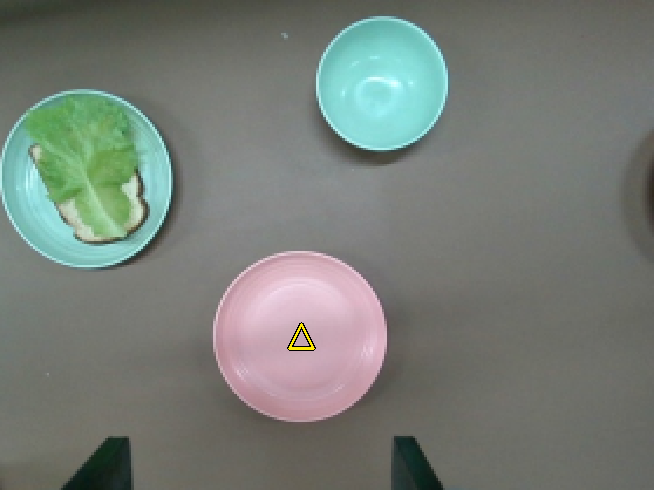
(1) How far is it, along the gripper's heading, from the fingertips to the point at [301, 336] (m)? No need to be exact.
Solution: 0.36
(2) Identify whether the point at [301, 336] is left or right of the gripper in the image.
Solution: right
